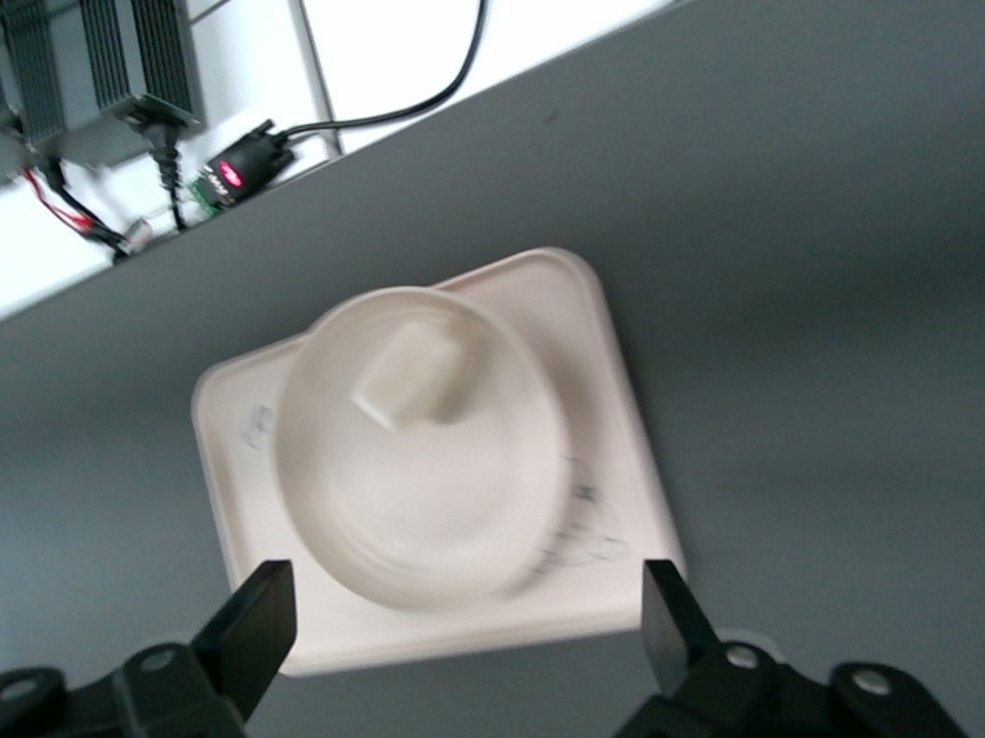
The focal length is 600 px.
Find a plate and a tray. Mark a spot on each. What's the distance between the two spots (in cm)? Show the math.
Plate: at (448, 509), depth ≈ 38.2 cm
Tray: at (593, 346), depth ≈ 34.8 cm
Offset across the image ≈ 13.5 cm
Depth offset = 38.2 - 34.8 = 3.4 cm
Straight-line distance = √(offset across the image² + depth offset²) = √(13.5² + 3.4²) = 13.9 cm
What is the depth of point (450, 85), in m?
0.384
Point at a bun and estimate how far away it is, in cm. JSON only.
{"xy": [413, 383], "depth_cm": 34.7}
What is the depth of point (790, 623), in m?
0.317
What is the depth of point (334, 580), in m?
0.412
